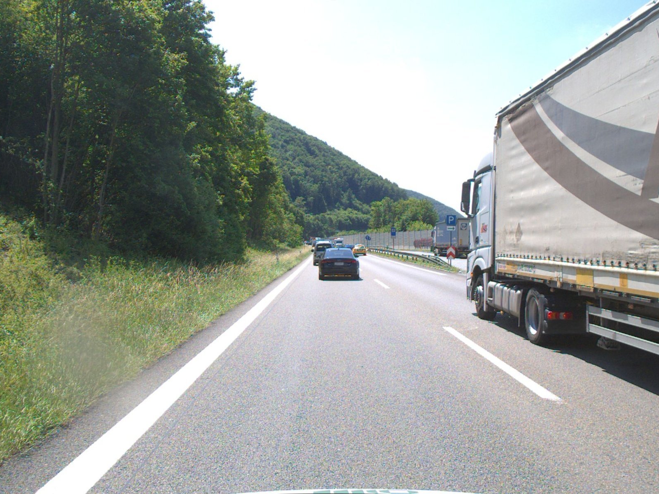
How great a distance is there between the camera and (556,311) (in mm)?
9863

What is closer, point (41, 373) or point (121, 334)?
point (41, 373)

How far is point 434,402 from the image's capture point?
662 cm

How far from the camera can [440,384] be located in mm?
7454

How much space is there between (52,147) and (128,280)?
40.6 feet

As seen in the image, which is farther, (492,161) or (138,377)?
(492,161)

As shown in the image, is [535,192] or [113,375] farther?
[535,192]

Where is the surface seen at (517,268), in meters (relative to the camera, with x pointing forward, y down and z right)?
(11.72, 0.36, 3.32)

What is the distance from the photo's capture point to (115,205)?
24.8 metres

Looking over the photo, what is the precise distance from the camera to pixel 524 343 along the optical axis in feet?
35.2

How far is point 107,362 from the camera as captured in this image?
24.0 ft

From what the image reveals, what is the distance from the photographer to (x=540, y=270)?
10.6 meters

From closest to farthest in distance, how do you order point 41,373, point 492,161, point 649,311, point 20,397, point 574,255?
1. point 20,397
2. point 41,373
3. point 649,311
4. point 574,255
5. point 492,161

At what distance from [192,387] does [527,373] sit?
404cm

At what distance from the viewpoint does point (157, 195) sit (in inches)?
1030

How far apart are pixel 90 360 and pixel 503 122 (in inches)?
345

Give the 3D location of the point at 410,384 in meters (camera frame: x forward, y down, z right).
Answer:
(7.45, 1.47, 0.91)

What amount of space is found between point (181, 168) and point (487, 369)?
71.8 feet

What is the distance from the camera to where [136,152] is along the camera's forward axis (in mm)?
26061

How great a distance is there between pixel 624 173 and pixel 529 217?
3.37 m

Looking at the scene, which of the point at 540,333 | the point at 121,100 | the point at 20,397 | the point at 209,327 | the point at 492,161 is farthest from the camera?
the point at 121,100

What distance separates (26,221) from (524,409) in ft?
66.7

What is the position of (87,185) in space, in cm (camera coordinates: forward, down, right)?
(2713, -242, -987)
